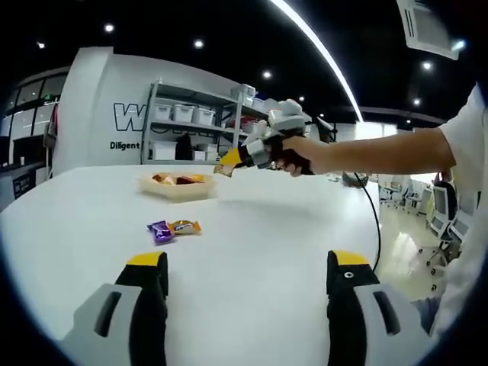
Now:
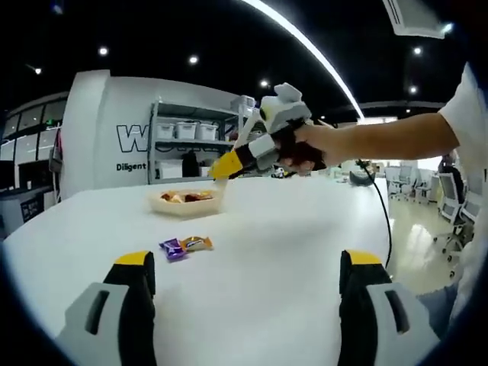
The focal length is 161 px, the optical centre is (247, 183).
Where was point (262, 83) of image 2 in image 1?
[265, 74]
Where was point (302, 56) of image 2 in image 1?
[309, 53]
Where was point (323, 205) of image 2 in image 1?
[314, 201]
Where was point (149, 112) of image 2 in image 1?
[148, 92]
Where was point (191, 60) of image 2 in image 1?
[196, 44]
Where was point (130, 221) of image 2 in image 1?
[119, 201]
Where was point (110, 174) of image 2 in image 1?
[104, 152]
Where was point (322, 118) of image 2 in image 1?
[321, 116]
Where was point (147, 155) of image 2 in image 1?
[142, 135]
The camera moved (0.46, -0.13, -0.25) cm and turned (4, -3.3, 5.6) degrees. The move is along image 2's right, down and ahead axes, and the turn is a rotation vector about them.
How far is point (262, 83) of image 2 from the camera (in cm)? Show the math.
In image 1: (265, 74)
Lens distortion: too large to triangulate
Depth ≈ 316.8 cm
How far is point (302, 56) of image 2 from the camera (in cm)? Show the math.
In image 1: (309, 53)
Lens distortion: too large to triangulate
Depth ≈ 215.2 cm
